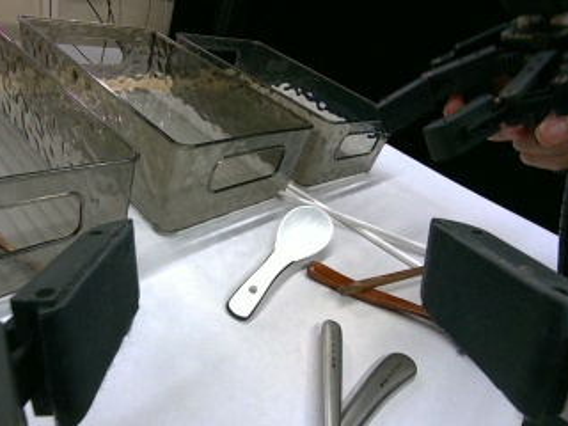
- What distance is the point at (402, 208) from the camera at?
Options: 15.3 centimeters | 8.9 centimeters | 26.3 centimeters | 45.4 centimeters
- 45.4 centimeters
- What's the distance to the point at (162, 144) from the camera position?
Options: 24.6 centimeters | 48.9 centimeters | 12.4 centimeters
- 24.6 centimeters
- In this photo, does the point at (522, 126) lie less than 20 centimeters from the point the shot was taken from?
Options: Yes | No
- No
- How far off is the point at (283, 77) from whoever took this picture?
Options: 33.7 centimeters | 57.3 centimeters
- 57.3 centimeters
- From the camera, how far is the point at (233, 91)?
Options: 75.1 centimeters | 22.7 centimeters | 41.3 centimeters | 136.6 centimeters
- 41.3 centimeters
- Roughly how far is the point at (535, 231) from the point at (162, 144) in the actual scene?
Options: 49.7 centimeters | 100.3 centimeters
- 49.7 centimeters
